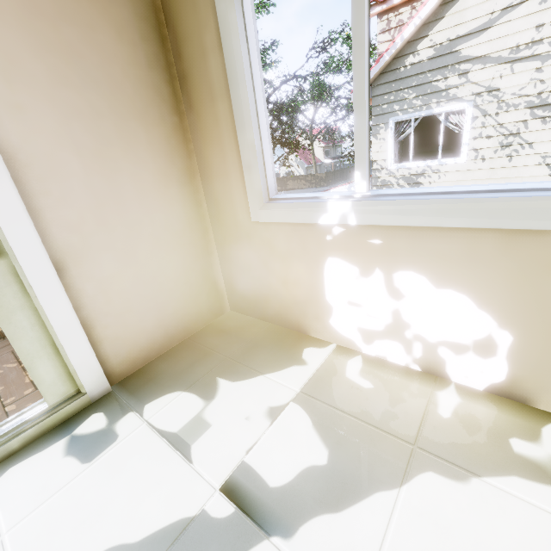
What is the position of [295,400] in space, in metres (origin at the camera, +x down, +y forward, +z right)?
(0.57, 1.25, 0.09)

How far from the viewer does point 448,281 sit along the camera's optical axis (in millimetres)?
1084

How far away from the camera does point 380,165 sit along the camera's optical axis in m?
8.63

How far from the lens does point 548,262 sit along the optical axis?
880 mm

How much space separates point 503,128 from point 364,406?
28.0ft

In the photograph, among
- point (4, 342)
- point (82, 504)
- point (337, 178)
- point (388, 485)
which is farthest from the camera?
point (337, 178)

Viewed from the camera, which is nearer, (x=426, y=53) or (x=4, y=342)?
(x=4, y=342)

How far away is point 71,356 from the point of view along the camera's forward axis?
130 centimetres

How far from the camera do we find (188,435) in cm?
116

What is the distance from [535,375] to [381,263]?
68 centimetres

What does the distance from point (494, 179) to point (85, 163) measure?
8.96 m

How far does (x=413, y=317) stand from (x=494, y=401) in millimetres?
435

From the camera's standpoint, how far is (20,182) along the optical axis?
111 centimetres

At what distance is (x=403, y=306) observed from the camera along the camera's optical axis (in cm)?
124

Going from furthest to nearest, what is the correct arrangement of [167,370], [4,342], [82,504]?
[4,342], [167,370], [82,504]

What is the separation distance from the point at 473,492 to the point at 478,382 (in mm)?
460

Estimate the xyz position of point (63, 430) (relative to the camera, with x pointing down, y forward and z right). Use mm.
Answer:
(714, 1266, -975)

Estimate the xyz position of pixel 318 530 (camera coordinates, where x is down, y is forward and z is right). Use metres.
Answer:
(0.75, 0.81, 0.13)

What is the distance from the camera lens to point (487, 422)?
104cm

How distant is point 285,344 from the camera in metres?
1.63

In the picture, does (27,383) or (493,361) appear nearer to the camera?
(493,361)

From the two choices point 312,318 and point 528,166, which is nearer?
point 312,318

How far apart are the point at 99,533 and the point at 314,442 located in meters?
0.75
